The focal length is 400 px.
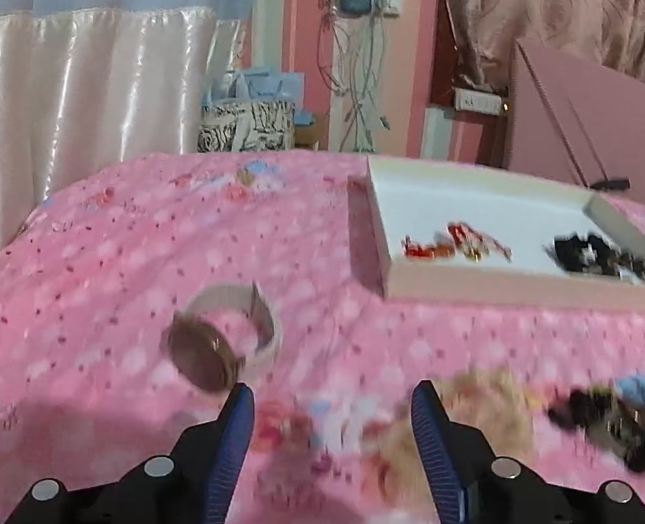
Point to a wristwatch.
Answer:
(222, 337)

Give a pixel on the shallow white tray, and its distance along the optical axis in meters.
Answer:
(383, 228), 0.297 meters

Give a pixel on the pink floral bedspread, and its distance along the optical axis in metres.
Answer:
[106,244], 0.283 metres

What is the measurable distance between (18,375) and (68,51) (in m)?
0.404

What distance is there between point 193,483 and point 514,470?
67 mm

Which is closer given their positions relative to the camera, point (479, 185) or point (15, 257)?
point (15, 257)

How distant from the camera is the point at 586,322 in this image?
10.40 inches

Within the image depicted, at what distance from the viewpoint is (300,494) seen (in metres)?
0.148

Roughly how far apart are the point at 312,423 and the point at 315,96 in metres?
1.110

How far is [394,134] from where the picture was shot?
117.1 centimetres

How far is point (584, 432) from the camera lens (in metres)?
0.173

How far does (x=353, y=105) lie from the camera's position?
1.132 metres

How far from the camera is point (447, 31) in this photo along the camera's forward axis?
3.260ft

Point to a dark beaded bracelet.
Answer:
(605, 257)

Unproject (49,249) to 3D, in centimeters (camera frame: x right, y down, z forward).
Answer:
(-24.4, -1.6, 29.6)

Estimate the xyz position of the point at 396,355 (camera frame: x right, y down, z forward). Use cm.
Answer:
(4.4, 5.5, 23.0)

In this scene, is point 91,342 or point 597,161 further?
point 597,161

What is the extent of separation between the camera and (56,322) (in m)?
0.226

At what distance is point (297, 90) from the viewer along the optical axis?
1.084 metres

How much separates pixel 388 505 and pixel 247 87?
106.3 centimetres
